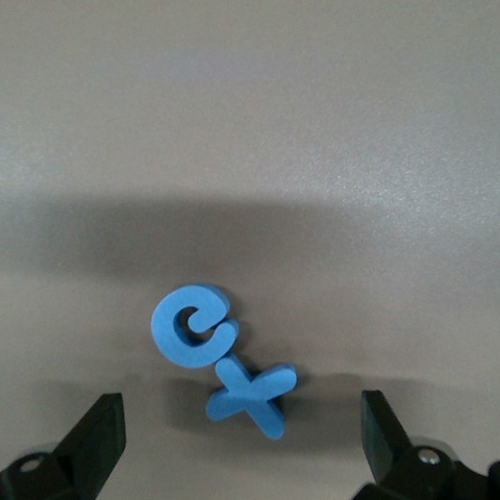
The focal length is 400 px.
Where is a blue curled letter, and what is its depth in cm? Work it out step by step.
Pixel: (188, 353)
Edges: (179, 289), (208, 364)
Size in the image = sqrt((208 - 179)^2 + (364 - 289)^2) = 80 px
Actual size: about 3.1 cm
Depth = focal length * actual size / size in the image = 400 * 3.1 / 80 = 15.5 cm
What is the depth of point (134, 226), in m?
0.158
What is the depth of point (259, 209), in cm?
15.6
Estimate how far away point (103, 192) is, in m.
0.158
